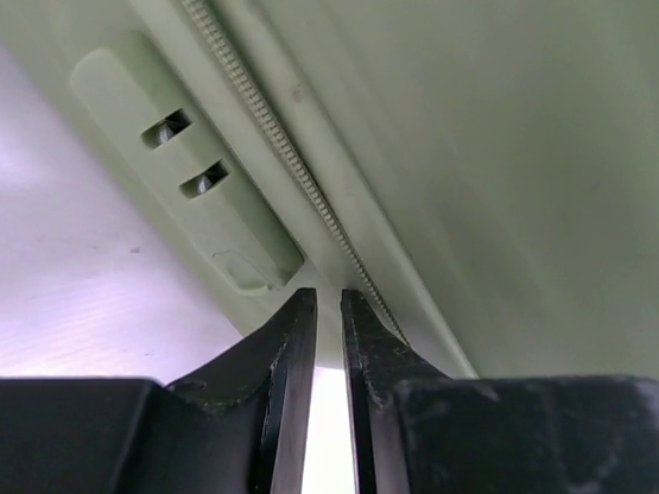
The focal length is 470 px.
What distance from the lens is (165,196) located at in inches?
5.50

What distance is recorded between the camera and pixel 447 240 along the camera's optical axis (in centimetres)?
13.0

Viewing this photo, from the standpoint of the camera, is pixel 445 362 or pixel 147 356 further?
pixel 147 356

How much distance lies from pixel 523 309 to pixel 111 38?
0.144 metres

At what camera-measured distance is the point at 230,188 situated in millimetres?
137

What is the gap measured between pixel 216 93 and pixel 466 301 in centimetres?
9.4

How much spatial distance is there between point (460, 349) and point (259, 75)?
10.6 centimetres

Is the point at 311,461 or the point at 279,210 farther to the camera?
the point at 311,461

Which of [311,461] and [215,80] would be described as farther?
[311,461]

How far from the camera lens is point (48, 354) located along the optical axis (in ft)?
0.593

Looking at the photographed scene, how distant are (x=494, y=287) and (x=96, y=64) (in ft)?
0.414

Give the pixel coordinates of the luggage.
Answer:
[534, 133]

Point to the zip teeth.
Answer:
[273, 133]

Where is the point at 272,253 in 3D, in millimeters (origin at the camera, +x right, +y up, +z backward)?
(-17, -2, -144)

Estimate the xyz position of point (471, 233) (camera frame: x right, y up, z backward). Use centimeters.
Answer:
(3.9, 0.4, -12.6)

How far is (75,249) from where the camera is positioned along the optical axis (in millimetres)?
191

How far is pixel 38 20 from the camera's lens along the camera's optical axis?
144mm

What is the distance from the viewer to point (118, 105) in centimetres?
12.8

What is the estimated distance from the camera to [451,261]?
0.440 ft
